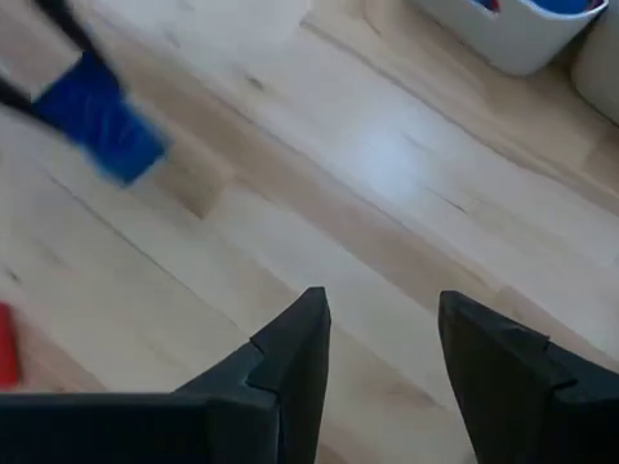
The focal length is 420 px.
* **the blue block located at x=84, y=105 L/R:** Left
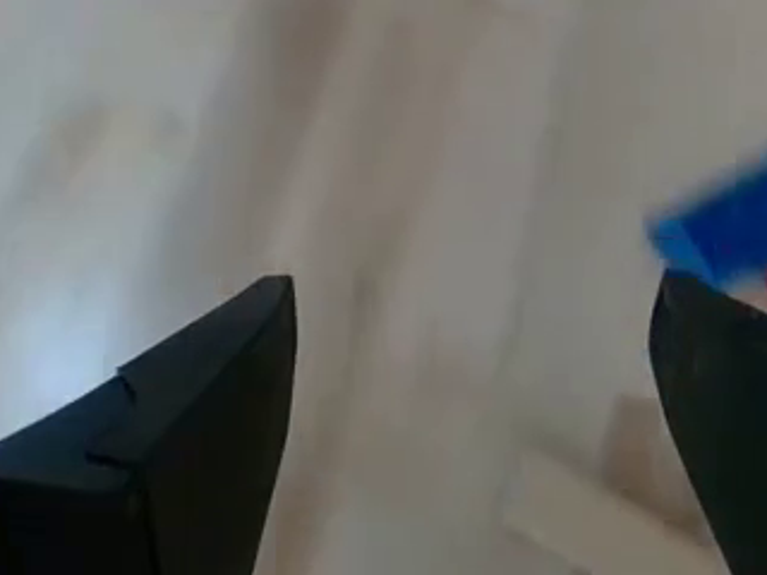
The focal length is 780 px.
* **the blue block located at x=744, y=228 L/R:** Right
